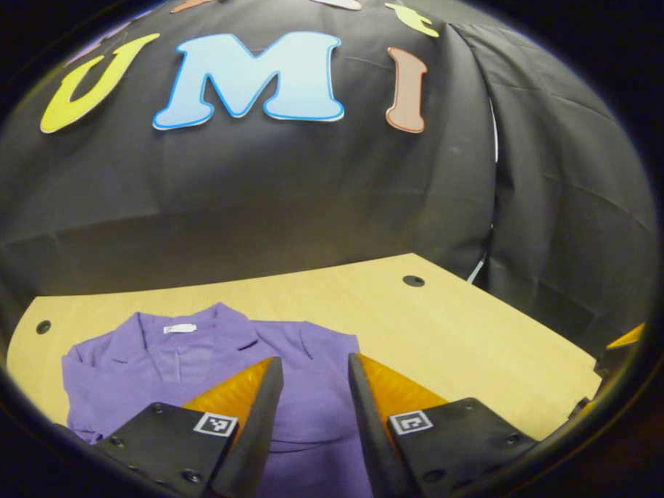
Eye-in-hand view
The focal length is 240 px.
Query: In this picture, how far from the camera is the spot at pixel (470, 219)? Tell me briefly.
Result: Roughly 69.7 centimetres.
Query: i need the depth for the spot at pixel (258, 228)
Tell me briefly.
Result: Looks like 49.9 centimetres.
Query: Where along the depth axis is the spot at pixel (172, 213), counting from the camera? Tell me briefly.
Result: Approximately 39.4 centimetres.
